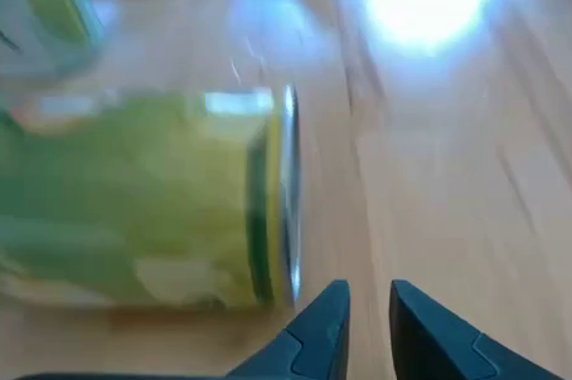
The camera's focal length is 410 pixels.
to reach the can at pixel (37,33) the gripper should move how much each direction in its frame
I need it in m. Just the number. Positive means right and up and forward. -0.156, 0.078, 0.125
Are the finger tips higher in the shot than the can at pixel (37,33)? no
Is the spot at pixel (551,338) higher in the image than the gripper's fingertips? no
